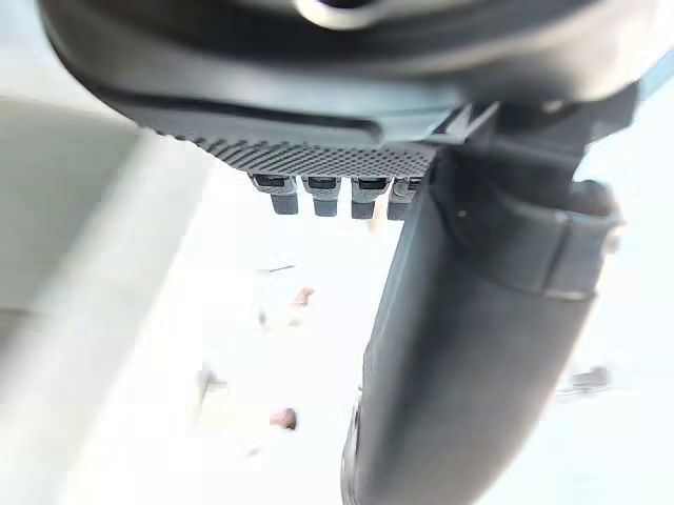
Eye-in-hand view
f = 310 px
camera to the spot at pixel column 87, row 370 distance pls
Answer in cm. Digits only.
15.8

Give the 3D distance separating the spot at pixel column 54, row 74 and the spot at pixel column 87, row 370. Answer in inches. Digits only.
8.9

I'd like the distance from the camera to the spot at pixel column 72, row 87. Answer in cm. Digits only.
22.8

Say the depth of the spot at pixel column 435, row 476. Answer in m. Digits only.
0.060

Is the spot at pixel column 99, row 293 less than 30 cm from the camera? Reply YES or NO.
YES

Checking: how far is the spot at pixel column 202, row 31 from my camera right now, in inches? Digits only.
1.5

